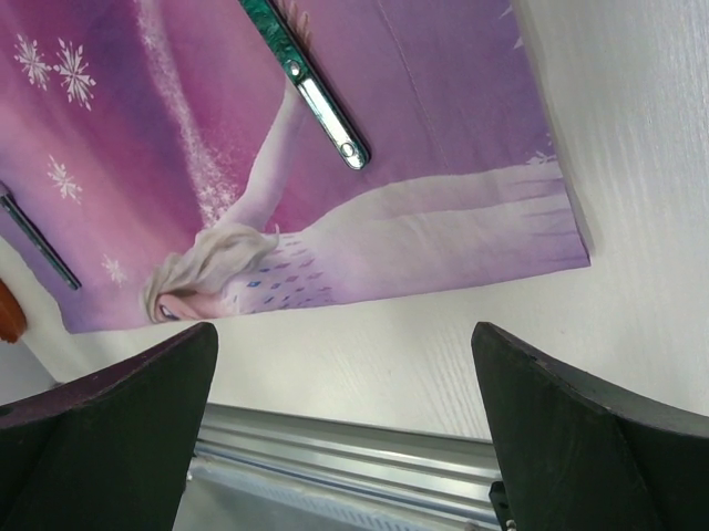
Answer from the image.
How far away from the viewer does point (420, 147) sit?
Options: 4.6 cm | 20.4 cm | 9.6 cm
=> 20.4 cm
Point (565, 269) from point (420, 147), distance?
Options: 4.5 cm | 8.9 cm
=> 8.9 cm
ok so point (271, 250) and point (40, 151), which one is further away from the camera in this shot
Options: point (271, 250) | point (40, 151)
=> point (40, 151)
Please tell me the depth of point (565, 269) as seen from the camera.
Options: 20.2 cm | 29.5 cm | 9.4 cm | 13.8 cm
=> 20.2 cm
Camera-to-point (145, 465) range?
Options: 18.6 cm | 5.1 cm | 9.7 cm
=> 9.7 cm
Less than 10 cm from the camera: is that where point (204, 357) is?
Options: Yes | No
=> No
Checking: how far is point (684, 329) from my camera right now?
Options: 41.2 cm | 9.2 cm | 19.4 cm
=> 19.4 cm
